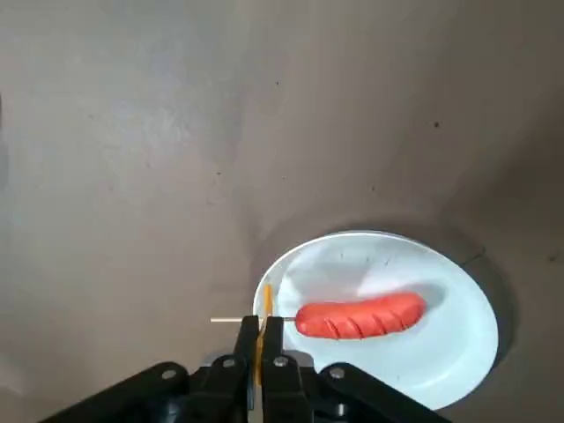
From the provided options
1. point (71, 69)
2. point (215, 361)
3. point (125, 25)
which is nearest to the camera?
point (215, 361)

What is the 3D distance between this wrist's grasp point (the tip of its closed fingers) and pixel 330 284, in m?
0.125

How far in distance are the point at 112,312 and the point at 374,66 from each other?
1.163 feet

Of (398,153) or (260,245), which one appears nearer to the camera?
(398,153)

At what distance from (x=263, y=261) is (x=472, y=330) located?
0.550 feet

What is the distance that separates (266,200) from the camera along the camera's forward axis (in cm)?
26.1

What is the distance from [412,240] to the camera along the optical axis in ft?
0.794

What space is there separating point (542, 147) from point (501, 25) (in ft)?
0.239

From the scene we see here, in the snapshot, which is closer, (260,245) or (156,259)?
(260,245)

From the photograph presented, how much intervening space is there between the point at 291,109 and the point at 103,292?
0.283m

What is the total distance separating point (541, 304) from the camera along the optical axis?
0.779 ft

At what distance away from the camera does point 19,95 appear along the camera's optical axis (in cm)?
28.2

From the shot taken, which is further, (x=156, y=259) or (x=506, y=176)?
(x=156, y=259)

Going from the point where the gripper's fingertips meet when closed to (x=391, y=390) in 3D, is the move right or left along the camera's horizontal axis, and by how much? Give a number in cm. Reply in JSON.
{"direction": "right", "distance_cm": 3.9}

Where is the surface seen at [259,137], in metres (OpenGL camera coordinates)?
(-0.017, 0.053, -0.241)

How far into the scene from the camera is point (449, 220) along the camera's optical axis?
0.753 ft

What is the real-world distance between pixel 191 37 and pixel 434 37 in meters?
0.150

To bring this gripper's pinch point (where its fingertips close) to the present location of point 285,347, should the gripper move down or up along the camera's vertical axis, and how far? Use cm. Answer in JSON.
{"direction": "down", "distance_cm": 6.8}

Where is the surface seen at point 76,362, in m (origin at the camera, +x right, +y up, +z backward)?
(-0.267, -0.193, -0.437)

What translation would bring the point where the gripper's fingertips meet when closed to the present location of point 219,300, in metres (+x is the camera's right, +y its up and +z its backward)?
(-0.051, -0.028, -0.165)

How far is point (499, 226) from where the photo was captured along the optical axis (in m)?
0.223

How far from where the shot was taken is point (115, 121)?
0.268 metres

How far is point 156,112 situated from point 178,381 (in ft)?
0.684

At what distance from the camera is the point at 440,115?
20.4 cm

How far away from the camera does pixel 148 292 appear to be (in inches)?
13.47

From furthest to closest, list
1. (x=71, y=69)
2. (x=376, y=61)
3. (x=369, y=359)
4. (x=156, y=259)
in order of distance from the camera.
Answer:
(x=156, y=259) > (x=369, y=359) > (x=71, y=69) > (x=376, y=61)

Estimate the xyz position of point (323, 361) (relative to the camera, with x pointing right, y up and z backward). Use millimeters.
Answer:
(37, -137, -313)
